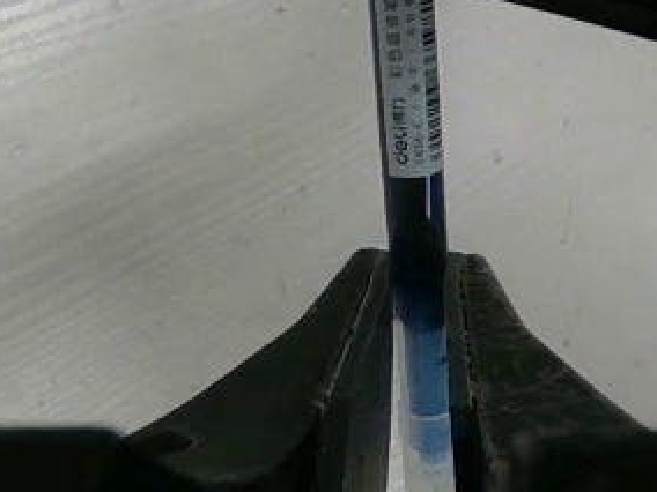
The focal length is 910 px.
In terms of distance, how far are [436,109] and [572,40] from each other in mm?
183

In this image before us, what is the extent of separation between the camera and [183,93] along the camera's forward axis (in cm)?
24.0

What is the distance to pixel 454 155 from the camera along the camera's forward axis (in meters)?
0.276

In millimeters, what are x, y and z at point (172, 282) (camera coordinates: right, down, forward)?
(-38, 9, 236)

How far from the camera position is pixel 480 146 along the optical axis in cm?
28.0

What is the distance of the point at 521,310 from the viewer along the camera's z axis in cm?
28.3

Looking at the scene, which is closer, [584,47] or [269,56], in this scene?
[269,56]

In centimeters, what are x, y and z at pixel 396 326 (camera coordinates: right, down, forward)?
(1.1, 1.3, 14.8)

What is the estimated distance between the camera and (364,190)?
0.262 metres

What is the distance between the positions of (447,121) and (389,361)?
14.2 cm

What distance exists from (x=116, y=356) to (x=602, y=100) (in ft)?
0.593

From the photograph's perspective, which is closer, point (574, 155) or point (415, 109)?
point (415, 109)

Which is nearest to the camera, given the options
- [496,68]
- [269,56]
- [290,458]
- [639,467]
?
[639,467]

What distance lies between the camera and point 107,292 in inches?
9.03

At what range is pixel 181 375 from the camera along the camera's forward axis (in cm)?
23.6

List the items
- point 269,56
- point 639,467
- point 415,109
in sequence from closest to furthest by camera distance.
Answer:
point 639,467
point 415,109
point 269,56

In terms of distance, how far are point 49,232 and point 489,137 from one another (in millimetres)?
133

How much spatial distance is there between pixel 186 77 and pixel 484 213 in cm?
10.0

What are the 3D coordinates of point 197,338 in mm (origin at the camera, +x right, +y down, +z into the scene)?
(-32, 23, 238)

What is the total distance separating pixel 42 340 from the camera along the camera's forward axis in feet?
0.729

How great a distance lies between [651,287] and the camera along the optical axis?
0.308m

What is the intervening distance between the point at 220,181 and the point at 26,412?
2.81 inches

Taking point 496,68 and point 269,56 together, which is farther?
point 496,68
